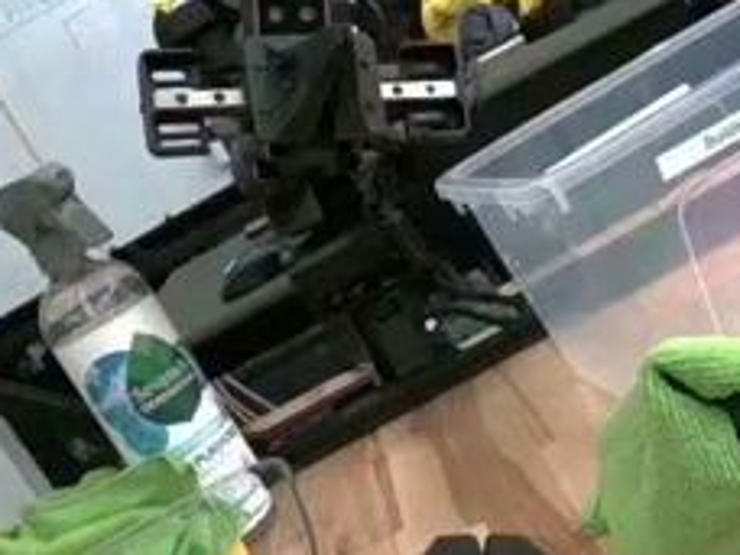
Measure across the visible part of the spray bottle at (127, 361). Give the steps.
Real span ≈ 21.6 cm
Edges: (16, 183), (205, 486)
Apparent span = √((205 − 16)² + (486 − 183)²) = 357 px
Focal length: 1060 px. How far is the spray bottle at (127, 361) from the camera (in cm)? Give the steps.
Distance = focal length × real span ÷ apparent span = 1060 × 21.6 ÷ 357 = 64.1 cm
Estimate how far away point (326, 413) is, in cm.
83.4
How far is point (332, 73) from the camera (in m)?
0.560
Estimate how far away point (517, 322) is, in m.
0.777
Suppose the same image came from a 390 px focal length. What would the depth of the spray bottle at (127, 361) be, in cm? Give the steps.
Distance = focal length × real span ÷ apparent span = 390 × 21.6 ÷ 357 = 23.6 cm
